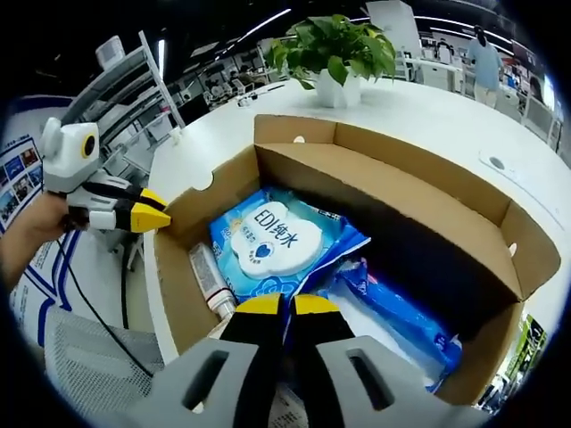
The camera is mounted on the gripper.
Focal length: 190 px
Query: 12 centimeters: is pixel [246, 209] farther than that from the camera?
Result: yep
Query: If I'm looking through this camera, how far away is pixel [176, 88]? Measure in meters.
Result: 4.335 meters
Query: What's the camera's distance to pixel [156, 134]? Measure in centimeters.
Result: 159.1 centimeters
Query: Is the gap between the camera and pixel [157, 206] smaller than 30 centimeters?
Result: yep
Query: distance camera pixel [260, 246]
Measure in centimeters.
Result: 16.9 centimeters
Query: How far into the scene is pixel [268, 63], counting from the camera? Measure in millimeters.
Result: 427 millimeters
